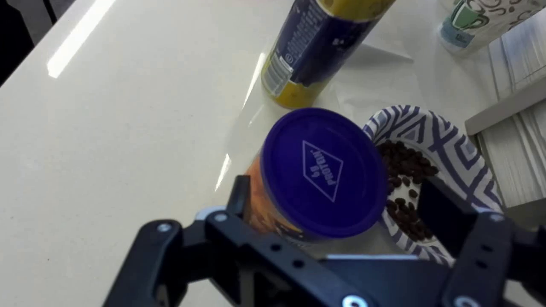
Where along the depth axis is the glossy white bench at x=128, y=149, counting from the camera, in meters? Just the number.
0.220
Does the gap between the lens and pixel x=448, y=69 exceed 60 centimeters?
No
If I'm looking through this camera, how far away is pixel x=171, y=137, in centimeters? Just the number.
23.5
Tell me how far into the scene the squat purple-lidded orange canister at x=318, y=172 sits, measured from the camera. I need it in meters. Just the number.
0.193
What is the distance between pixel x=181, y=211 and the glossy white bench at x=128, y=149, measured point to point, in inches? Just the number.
2.3
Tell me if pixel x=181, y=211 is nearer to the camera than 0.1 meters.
No
